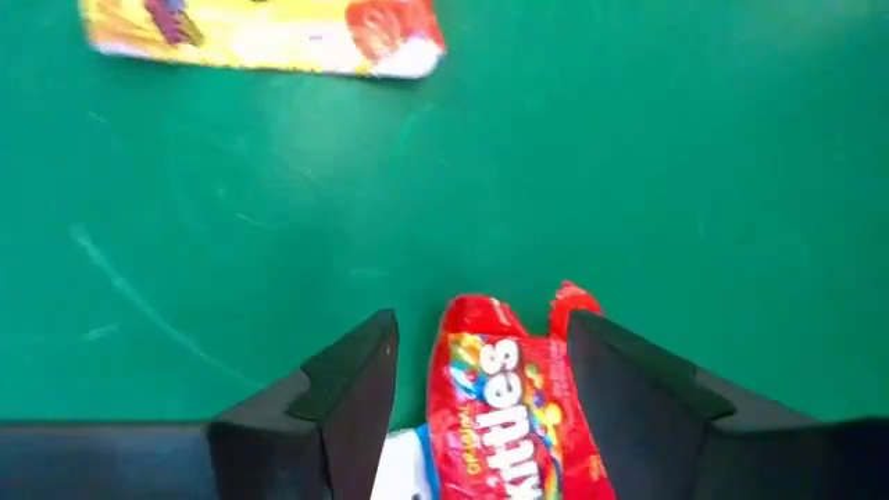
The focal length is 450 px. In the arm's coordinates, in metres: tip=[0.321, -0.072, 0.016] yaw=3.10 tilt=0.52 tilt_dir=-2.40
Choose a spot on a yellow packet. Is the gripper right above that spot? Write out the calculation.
Yellow packet: pixel (353, 36)
Spot straight below the gripper: (461, 323)
Error right in the image ≈ -0.028 m
Error up in the image ≈ 0.078 m
Image right, in the arm's axes = (cos(yaw), sin(yaw)) = (cos(3.10), sin(3.10)) = (-0.999, 0.042)
Image up, in the arm's axes = (-sin(yaw), cos(yaw)) = (-0.042, -0.999)
Move = error right × image right + error up × image up = -0.028 × (-0.999, 0.042) + 0.078 × (-0.042, -0.999) = (0.025, -0.079) m
Target = tip + move = (0.321, -0.072) + (0.025, -0.079) = (0.346, -0.151) m
Distance to move = √(0.025² + (-0.079)²) = 0.083 m
Lined up (within 0.02 m)? 0.083 ≥ 0.02, so no
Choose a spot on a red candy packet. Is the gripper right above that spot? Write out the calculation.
Red candy packet: pixel (514, 446)
Spot straight below the gripper: (461, 323)
Error right in the image ≈ 0.013 m
Error up in the image ≈ -0.033 m
Image right, in the arm's axes = (cos(yaw), sin(yaw)) = (cos(3.10), sin(3.10)) = (-0.999, 0.042)
Image up, in the arm's axes = (-sin(yaw), cos(yaw)) = (-0.042, -0.999)
Move = error right × image right + error up × image up = 0.013 × (-0.999, 0.042) + (-0.033) × (-0.042, -0.999) = (-0.012, 0.034) m
Target = tip + move = (0.321, -0.072) + (-0.012, 0.034) = (0.309, -0.038) m
Distance to move = √((-0.012)² + 0.034²) = 0.036 m
Lined up (within 0.02 m)? 0.036 ≥ 0.02, so no
